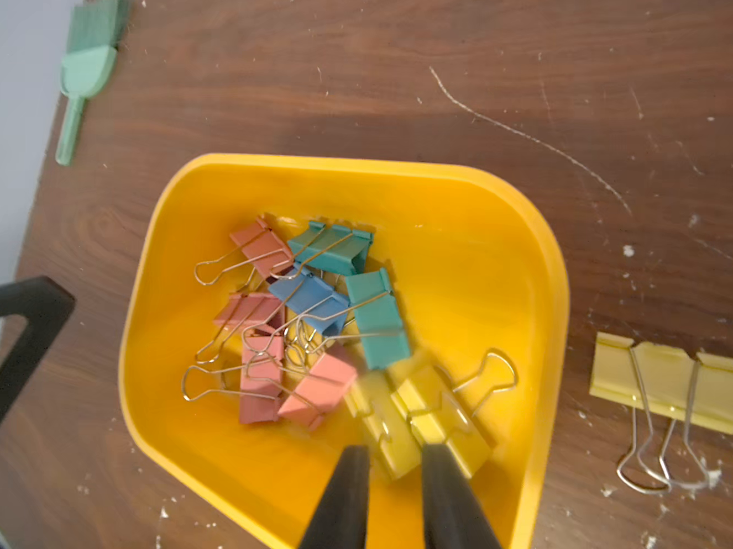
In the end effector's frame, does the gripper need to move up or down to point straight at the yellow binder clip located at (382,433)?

The gripper should go down.

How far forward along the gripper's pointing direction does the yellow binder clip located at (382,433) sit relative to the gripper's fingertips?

Still 7.7 cm.

